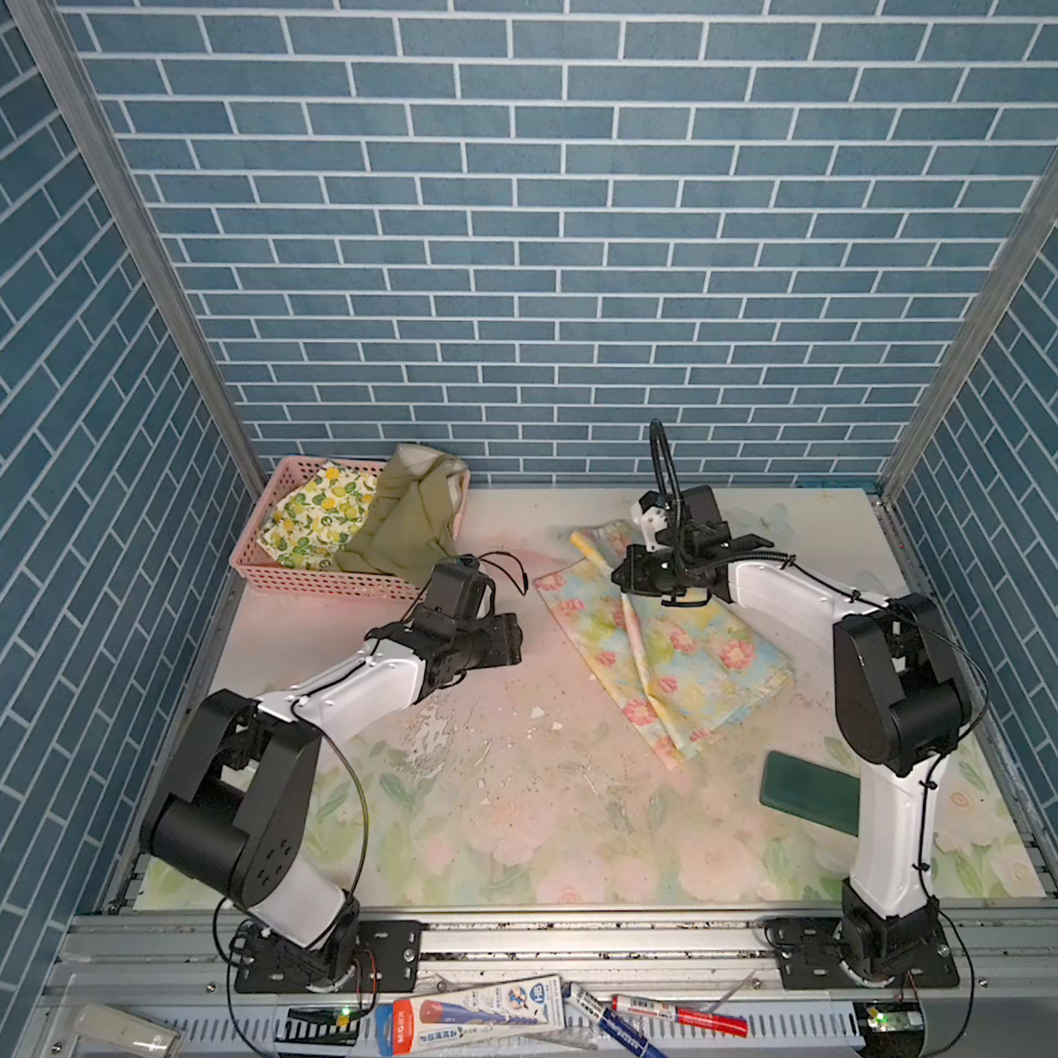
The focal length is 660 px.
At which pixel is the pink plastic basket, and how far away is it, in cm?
(359, 527), 114.7 cm
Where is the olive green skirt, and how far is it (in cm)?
(410, 527), 107.5 cm
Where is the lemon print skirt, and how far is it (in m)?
(300, 517), 1.147 m
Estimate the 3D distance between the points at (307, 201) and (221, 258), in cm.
16.2
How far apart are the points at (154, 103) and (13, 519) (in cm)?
52.0
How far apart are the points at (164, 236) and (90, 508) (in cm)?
39.9
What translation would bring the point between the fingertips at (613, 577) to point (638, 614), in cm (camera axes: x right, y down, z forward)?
3.9, 5.8, 0.6
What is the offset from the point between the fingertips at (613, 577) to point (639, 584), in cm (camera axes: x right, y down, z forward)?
2.7, 0.5, -10.2
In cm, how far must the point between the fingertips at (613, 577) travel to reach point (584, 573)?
11.4
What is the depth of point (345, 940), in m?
0.67
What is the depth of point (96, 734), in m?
0.81
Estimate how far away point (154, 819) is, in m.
0.46
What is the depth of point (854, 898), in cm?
67.6
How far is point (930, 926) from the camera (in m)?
0.66
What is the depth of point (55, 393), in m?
0.75
